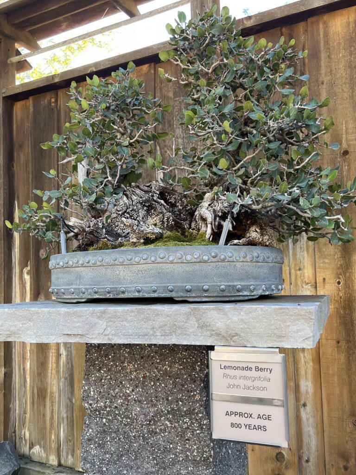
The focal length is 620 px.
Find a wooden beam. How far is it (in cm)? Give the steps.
Position in the image: (82, 73)
Edge pixels: (3, 95), (166, 47)
Apparent size = √((166 − 3)² + (95 − 47)²) = 170 px
Physical size ≈ 73.7 cm
Depth = focal length × physical size ÷ apparent size = 620 × 73.7 ÷ 170 = 268.8 cm
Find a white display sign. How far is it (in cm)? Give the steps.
Position in the image: (249, 395)
Edge pixels: (237, 347), (262, 444)
Apparent size = √((262 − 237)² + (444 − 347)²) = 100 px
Physical size ≈ 24.0 cm
Depth = focal length × physical size ÷ apparent size = 620 × 24.0 ÷ 100 = 148.8 cm
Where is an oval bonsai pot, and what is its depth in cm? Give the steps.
Position in the image: (169, 274)
Edge pixels: (53, 276), (281, 270)
Apparent size = √((281 − 53)² + (276 − 270)²) = 228 px
Physical size ≈ 57.1 cm
Depth = focal length × physical size ÷ apparent size = 620 × 57.1 ÷ 228 = 155.3 cm
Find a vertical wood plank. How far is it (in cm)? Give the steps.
Position in the image: (40, 291)
Edge pixels: (42, 94), (42, 462)
Apparent size = 462 − 94 = 368 px
Physical size ≈ 165.3 cm
Depth = focal length × physical size ÷ apparent size = 620 × 165.3 ÷ 368 = 278.5 cm
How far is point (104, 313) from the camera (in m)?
1.536
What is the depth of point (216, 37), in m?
1.790
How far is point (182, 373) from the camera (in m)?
1.717
